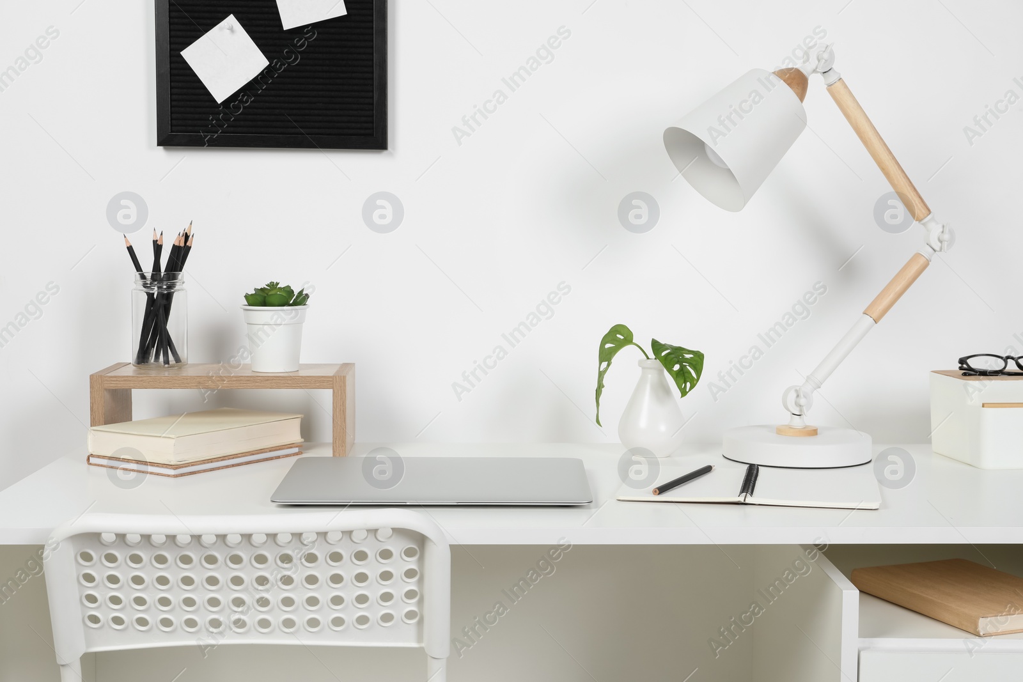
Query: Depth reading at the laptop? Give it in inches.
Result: 43.3 inches
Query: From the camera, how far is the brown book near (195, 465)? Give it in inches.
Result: 45.8 inches
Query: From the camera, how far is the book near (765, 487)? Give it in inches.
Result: 42.8 inches
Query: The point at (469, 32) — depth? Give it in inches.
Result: 53.2 inches
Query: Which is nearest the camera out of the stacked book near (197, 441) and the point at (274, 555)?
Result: the point at (274, 555)
